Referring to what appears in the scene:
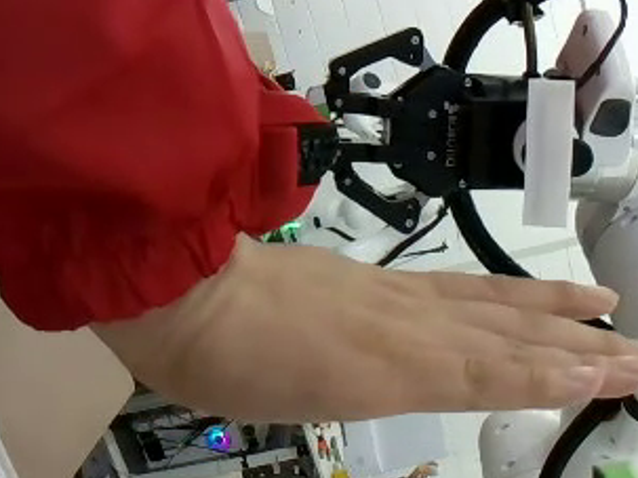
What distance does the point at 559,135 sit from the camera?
36.6 centimetres

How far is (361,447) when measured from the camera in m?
2.67

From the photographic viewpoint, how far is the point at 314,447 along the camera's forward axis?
2.54 meters

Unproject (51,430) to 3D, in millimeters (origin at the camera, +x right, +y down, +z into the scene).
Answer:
(-312, 217, 830)

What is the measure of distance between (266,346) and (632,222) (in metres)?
0.35

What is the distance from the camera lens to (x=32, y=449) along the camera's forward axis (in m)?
0.77

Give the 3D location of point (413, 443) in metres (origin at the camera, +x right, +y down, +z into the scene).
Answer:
(0.341, 0.740, 2.697)

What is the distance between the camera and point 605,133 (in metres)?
0.42

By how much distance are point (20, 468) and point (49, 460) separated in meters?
0.06

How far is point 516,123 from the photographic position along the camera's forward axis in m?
0.43

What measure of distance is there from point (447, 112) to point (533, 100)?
0.09 metres

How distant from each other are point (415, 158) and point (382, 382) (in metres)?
0.23

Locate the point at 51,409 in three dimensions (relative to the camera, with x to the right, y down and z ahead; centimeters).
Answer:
(-31.4, 19.4, 84.2)

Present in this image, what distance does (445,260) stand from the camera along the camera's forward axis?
13.519 feet

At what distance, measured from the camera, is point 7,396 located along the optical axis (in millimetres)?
759

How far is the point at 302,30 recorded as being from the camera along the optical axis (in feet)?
14.11
